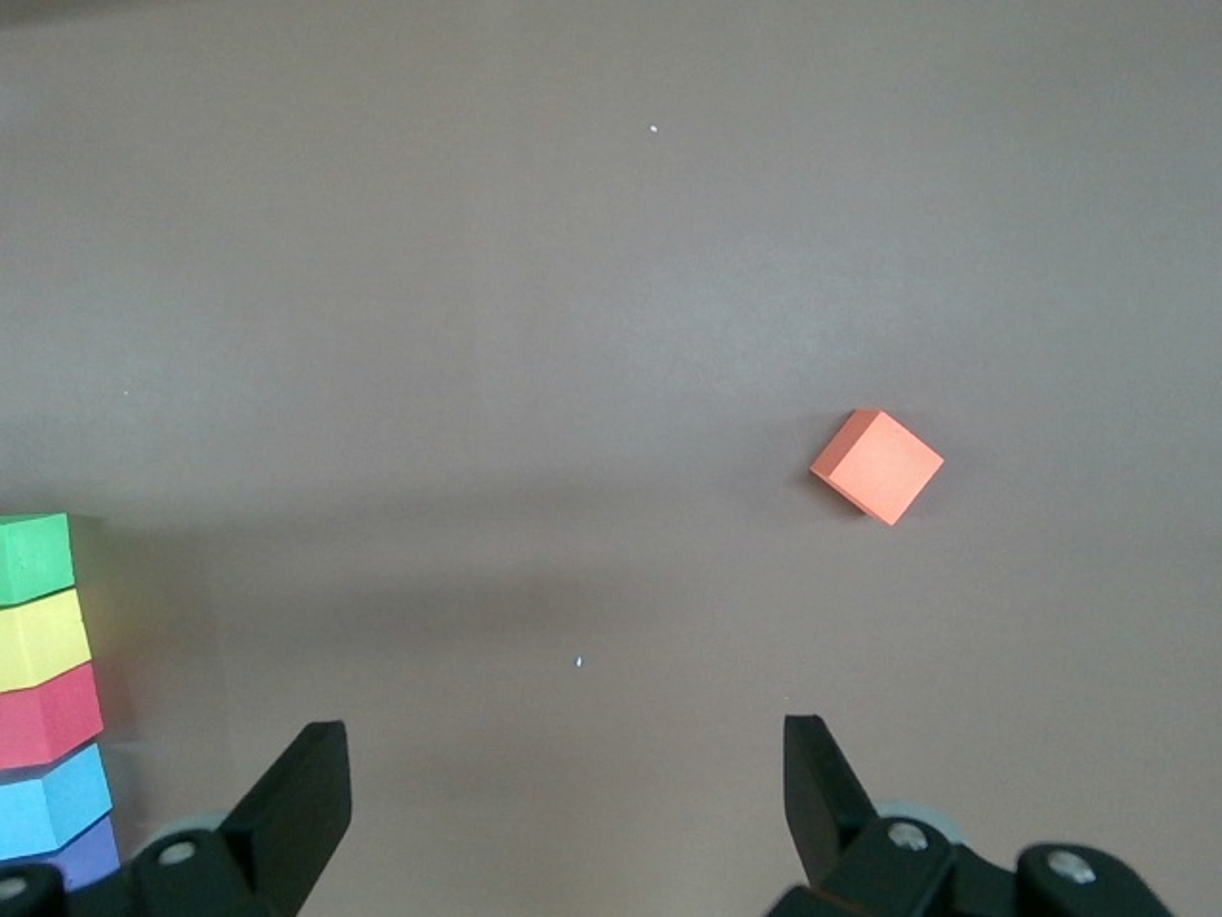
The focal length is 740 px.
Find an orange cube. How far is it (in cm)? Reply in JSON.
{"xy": [875, 463], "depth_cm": 52.8}
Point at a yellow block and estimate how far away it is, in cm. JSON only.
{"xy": [44, 644], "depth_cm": 57.5}
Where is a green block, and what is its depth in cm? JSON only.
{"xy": [35, 549], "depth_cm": 57.6}
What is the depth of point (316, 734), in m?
0.138
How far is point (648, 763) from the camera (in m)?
0.614
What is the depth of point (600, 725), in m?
0.613
